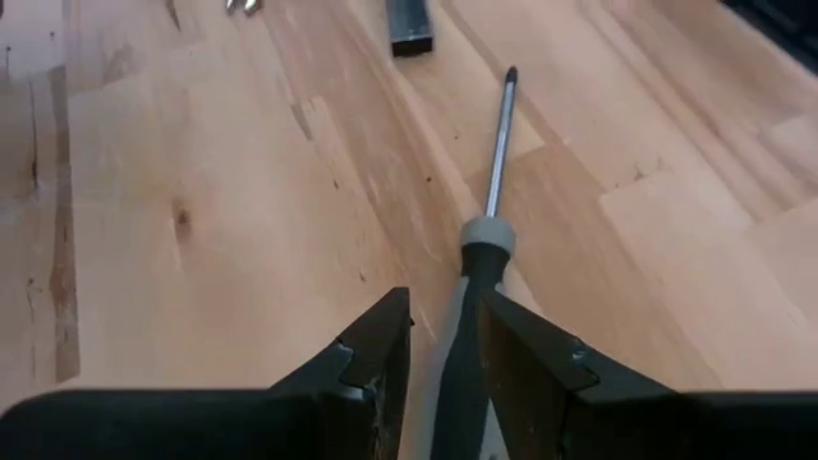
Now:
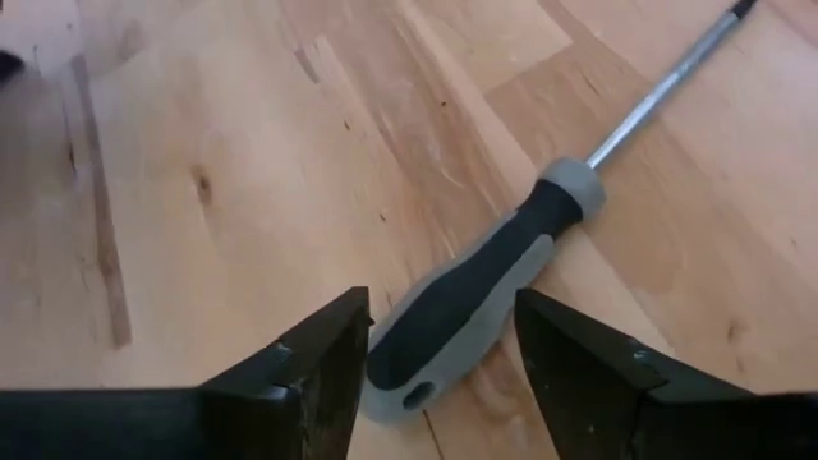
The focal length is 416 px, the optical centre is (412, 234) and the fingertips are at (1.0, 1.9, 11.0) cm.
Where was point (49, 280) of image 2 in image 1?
out of view
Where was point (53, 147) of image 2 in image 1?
[16, 155]
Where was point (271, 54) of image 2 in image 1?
[267, 104]
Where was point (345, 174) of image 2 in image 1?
[330, 230]
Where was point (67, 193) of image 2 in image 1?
[23, 206]
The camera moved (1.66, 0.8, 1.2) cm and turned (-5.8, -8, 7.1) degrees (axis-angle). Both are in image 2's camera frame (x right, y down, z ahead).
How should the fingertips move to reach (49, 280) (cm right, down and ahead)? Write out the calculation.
In image 1: out of view, so can't triangulate
Depth ≈ 19.6 cm
Right of the camera ≈ -17.4 cm
Down from the camera ≈ 2.2 cm
Offset = (right, down, depth) - fingertips = (-17.4, 2.2, 19.6) - (1.0, 1.9, 11.0) = (-18.4, 0.3, 8.6) cm
Would the fingertips close on that exact spot? no
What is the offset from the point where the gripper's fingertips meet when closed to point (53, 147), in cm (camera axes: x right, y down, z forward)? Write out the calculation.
In image 1: (16, 155)
Lens distortion: small
Without the rotation = (16, 155) rotated by (5.8, 8, -7.1) degrees = (101, 164)
Shift in x = 101 - 53 = 48 px
Pixels from centre = 101 - 412 = -311 px
Depth = (focal length * move right - pixels from centre * move ahead) / shift = (416 * 1.66 - (-311) * 1.2) / 48 = (690.56 - (-373.2)) / 48 = 1063.76 / 48 = 22.2 cm
Right of the camera ≈ -19.5 cm
Down from the camera ≈ -4.7 cm
Offset = (right, down, depth) - fingertips = (-19.5, -4.7, 22.2) - (1.0, 1.9, 11.0) = (-20.5, -6.6, 11.2) cm
Would the fingertips close on that exact spot? no
